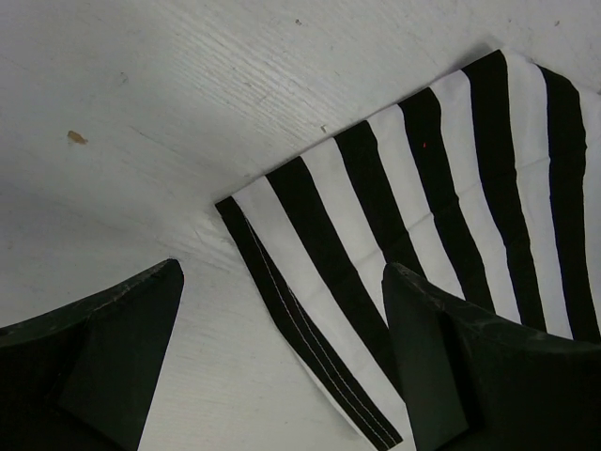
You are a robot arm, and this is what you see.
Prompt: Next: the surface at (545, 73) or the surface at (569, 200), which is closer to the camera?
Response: the surface at (545, 73)

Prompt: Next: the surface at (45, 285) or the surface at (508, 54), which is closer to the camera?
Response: the surface at (45, 285)

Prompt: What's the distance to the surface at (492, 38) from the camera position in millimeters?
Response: about 189 millimeters

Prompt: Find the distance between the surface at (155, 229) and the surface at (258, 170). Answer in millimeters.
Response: about 55 millimeters

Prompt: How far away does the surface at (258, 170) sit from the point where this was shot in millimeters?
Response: about 175 millimeters

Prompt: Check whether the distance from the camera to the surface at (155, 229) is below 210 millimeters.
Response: yes

